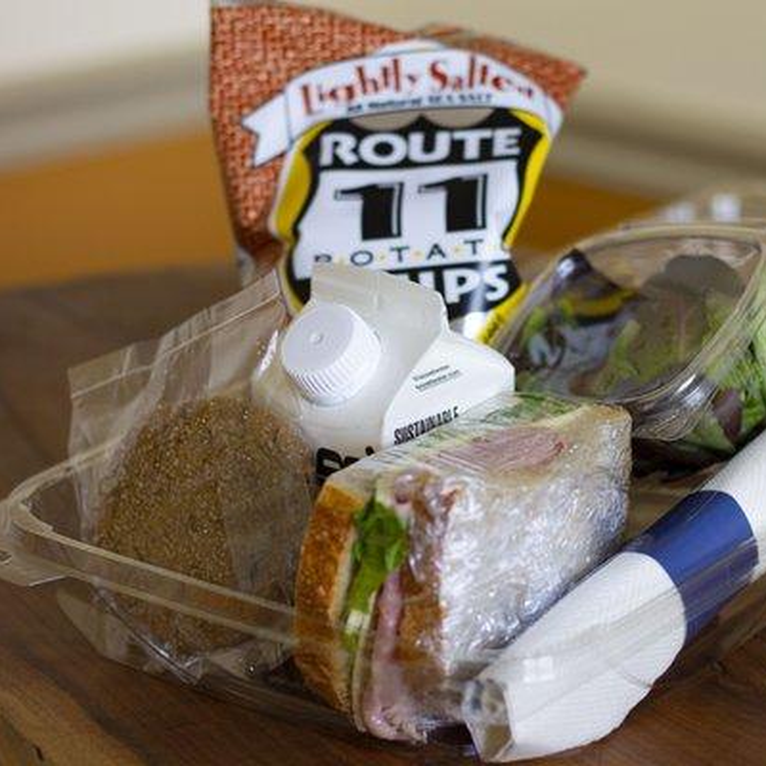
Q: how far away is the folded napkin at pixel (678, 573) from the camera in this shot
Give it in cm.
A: Looks like 58.7 cm.
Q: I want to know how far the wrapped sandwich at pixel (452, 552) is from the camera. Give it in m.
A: I'd estimate 0.555 m.
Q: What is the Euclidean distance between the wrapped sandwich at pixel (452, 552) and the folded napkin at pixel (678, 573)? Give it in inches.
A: Just about 2.6 in.
